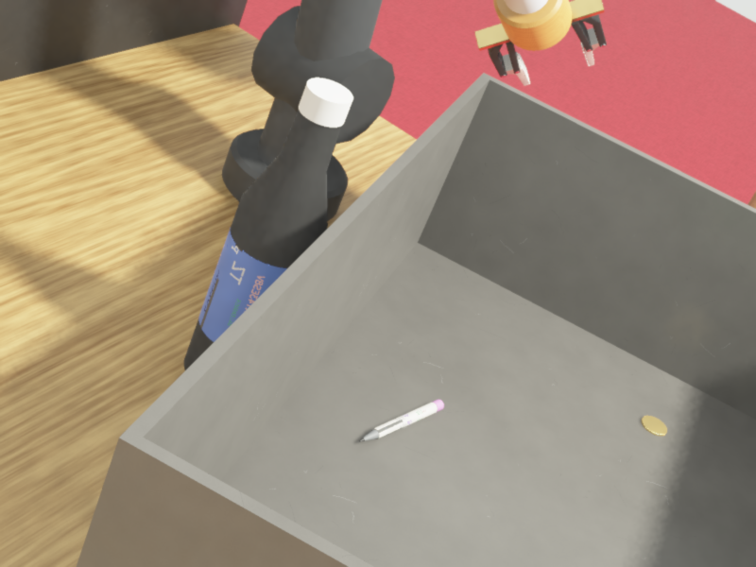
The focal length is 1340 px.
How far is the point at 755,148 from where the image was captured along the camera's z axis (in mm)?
4057

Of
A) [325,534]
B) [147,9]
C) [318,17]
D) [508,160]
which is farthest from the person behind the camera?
[147,9]

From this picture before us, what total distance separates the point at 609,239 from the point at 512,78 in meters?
2.759

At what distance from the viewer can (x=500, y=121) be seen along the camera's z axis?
1116 mm

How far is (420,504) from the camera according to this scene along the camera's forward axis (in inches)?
35.56

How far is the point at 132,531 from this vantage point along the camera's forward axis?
0.624m

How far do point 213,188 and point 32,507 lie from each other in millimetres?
427

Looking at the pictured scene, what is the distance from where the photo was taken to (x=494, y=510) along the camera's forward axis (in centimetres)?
92.5

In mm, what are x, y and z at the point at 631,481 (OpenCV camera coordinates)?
(191, 149, 1010)

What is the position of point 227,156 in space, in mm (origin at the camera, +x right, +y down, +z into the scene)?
(-130, -110, 1160)

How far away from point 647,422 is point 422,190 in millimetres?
261

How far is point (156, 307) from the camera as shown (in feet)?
3.224

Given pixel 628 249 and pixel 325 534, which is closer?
pixel 325 534

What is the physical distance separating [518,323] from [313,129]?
0.370m

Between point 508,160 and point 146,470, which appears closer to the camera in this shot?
point 146,470

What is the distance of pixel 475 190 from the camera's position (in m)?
1.150

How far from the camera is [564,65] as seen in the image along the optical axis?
4061 mm
